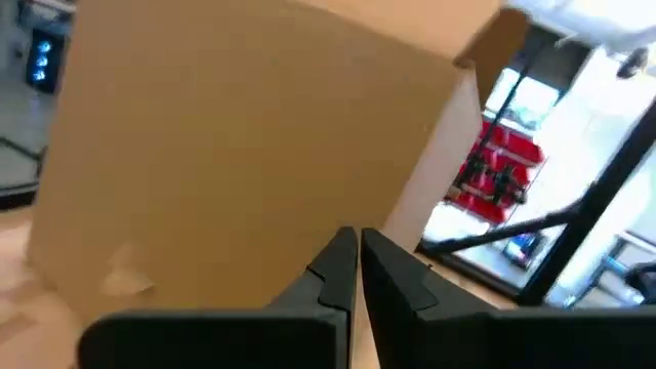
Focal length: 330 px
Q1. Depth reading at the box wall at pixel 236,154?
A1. 16.9 cm

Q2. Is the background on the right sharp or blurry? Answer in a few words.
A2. It is blurry.

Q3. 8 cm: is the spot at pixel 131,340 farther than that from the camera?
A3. no

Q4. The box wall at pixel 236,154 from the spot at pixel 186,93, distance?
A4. 4.6 cm

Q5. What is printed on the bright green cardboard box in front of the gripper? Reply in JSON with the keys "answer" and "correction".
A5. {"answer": null, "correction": "The cardboard box is brown, not bright green, and no print is visible on it."}

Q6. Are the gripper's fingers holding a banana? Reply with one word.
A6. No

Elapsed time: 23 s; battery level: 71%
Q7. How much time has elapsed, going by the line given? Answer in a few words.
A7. 23 s

